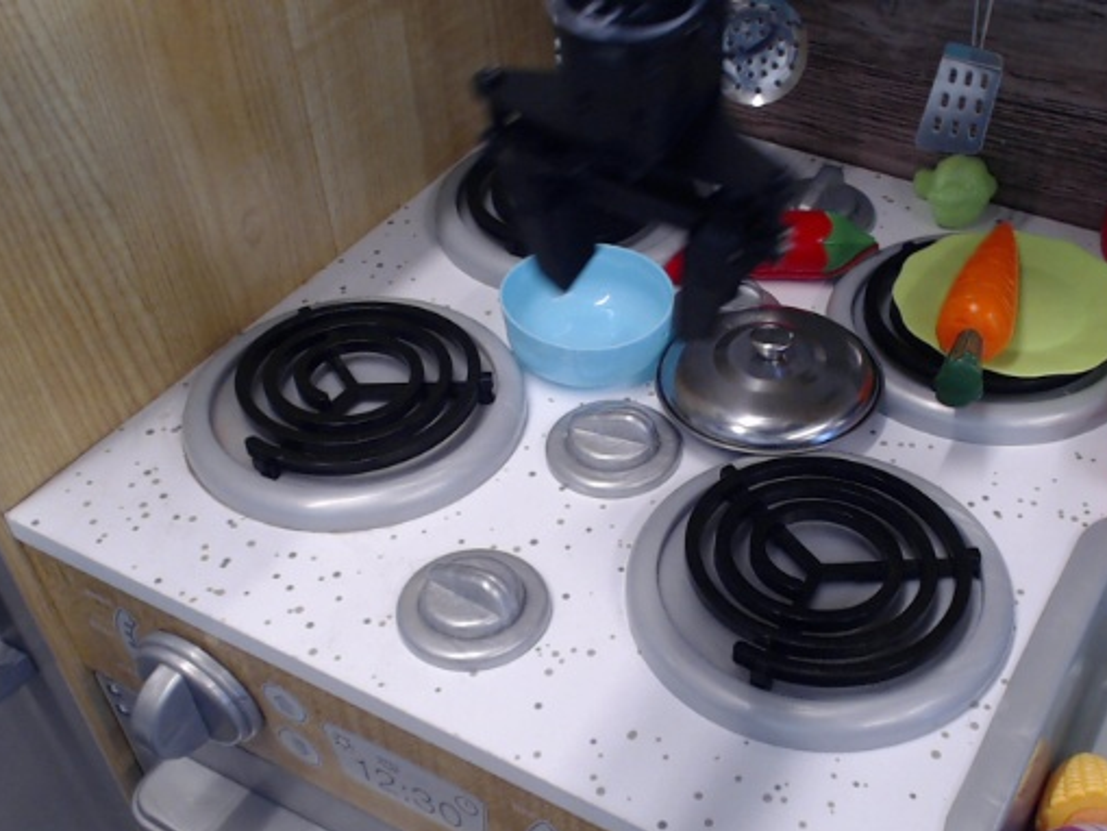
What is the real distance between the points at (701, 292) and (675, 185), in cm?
3.2
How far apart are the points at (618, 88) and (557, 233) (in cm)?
7.2
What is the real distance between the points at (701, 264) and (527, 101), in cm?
7.0
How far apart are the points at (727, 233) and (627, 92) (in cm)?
4.8
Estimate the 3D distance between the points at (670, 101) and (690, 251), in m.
0.043
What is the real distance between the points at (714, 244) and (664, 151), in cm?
2.9
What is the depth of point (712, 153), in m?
0.374
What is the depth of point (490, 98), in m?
0.389
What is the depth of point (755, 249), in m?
0.385
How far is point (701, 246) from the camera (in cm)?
38.1
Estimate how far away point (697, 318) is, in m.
0.406
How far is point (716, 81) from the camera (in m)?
0.387
